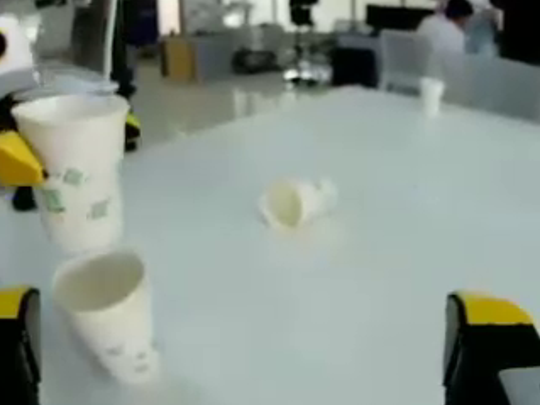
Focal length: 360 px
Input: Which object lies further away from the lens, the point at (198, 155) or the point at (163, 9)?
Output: the point at (163, 9)
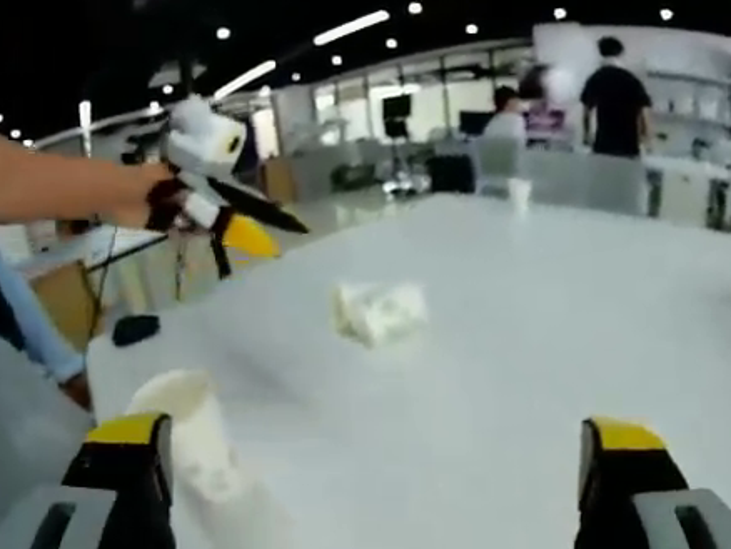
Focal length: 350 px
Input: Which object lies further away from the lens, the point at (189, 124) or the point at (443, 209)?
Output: the point at (443, 209)
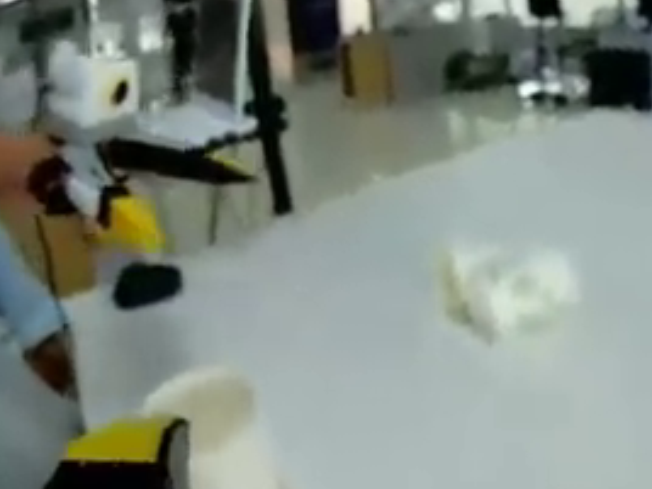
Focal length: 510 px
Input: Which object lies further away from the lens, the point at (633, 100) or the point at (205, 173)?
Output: the point at (633, 100)
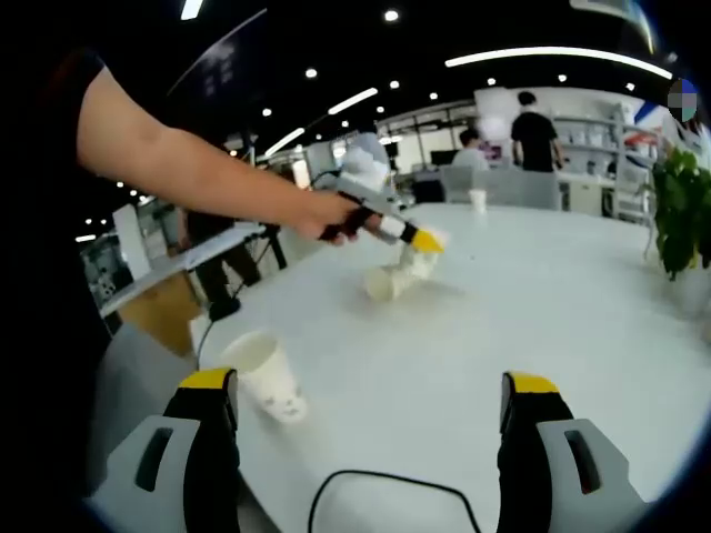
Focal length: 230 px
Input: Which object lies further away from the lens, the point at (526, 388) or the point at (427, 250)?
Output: the point at (427, 250)
